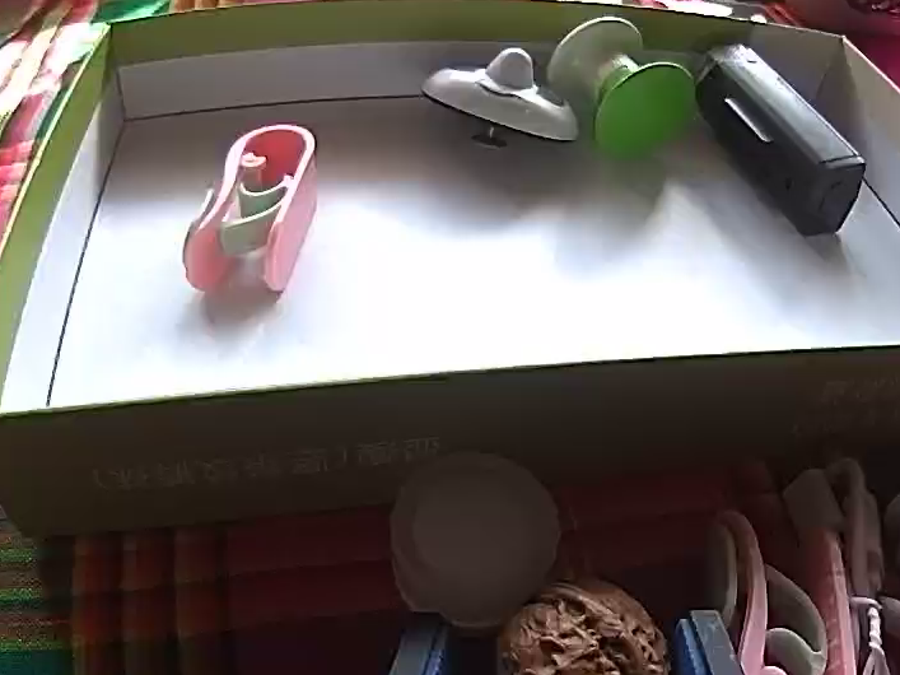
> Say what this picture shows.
A gripper with blue jaws is near a wrinkled brown object, in front of a shallow green-edged box with a white interior holding several small items, all on a colorful plaid cloth.
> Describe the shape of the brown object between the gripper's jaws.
It is roughly round, with a rough, wrinkled surface like a walnut.
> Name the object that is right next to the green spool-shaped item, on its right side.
a black rectangular device
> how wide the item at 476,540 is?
0.027 meters
